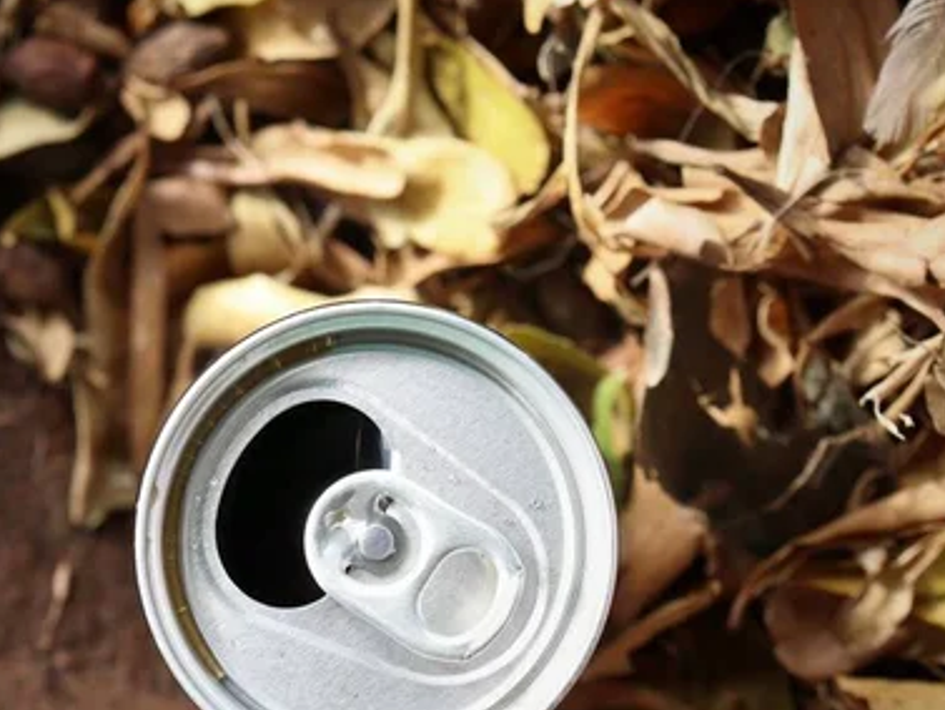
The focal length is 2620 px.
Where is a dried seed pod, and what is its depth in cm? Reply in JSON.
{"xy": [51, 74], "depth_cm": 36.3}
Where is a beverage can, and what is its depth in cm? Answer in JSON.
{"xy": [377, 543], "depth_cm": 30.2}
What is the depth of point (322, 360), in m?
0.308
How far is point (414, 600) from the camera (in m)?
0.303
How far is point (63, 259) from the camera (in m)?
0.375
